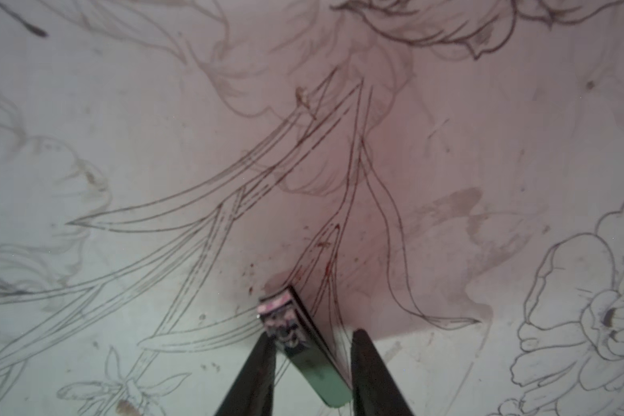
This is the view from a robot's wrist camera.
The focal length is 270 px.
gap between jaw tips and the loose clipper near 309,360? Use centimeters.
My estimate: 0.6cm.
